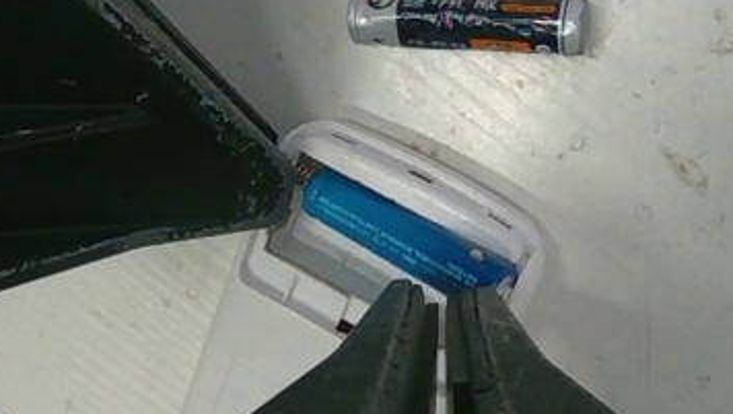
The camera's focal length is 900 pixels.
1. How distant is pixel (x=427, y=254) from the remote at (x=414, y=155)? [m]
My estimate is 0.020 meters.
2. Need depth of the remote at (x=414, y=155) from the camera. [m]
Maybe 0.169 meters.
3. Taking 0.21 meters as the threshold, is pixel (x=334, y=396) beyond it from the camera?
No
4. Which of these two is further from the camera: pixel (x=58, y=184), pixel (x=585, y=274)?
That's pixel (x=585, y=274).
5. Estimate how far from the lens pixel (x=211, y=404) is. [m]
About 0.205 meters.
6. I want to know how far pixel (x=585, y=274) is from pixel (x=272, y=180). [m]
Somewhere around 0.060 meters.
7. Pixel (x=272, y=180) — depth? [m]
It's about 0.160 meters away.
